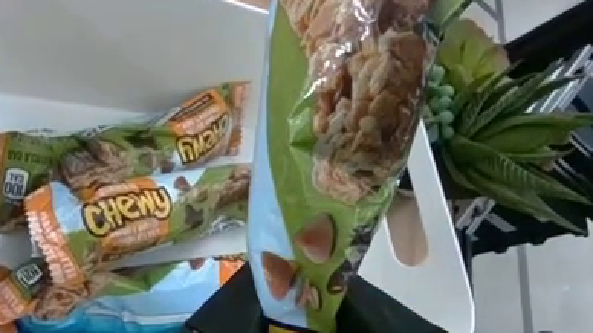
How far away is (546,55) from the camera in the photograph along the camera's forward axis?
0.373m

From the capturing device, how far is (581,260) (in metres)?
2.494

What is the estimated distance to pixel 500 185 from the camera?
27.0 centimetres

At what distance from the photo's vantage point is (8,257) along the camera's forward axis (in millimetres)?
163

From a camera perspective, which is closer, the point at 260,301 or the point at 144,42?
the point at 260,301

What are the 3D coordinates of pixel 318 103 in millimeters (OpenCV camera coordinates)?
(3, -9, 72)

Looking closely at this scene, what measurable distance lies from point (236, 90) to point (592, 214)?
0.468 m

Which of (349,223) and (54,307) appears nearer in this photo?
(349,223)

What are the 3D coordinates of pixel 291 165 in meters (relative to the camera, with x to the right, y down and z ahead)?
(-0.001, 0.000, 0.075)

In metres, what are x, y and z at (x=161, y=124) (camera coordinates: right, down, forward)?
(-0.058, -0.018, 0.209)

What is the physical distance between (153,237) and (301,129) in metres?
0.111

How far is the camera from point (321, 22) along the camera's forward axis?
0.073 metres

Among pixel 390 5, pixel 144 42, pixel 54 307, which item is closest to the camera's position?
pixel 390 5

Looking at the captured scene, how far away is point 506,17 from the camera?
10.079 feet

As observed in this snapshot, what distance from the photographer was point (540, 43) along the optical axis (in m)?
0.372

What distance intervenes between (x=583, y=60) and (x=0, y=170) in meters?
0.372

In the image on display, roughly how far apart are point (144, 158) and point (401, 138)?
141mm

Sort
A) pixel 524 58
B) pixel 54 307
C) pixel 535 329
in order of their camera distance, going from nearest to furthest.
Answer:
pixel 54 307, pixel 524 58, pixel 535 329

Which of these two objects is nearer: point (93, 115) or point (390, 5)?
point (390, 5)

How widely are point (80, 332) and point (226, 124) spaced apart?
110 millimetres

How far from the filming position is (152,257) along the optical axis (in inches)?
6.99

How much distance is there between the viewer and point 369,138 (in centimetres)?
7.2

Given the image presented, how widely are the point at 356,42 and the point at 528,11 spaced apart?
366.2cm
